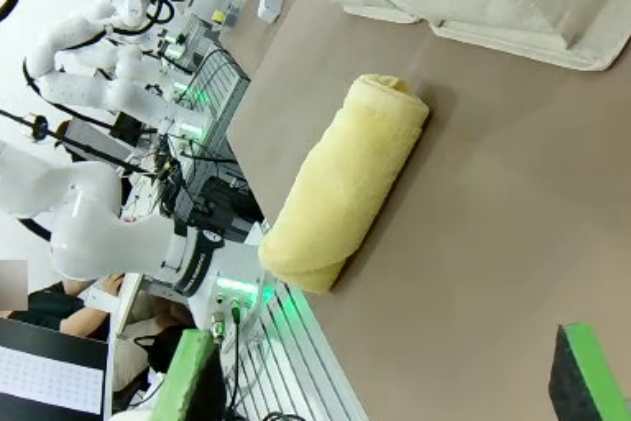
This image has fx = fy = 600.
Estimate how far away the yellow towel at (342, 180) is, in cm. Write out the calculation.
Physical size ~ 8.5 cm
Edges: (304, 159), (382, 202)
Size in pixels = sqrt((382 - 304)**2 + (202 - 159)**2) = 89 px
Distance = focal length * physical size / size in pixels = 600 * 8.5 / 89 = 57.3 cm
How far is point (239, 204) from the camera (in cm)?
254.6
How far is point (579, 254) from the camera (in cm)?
36.4
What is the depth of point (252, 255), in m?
1.09
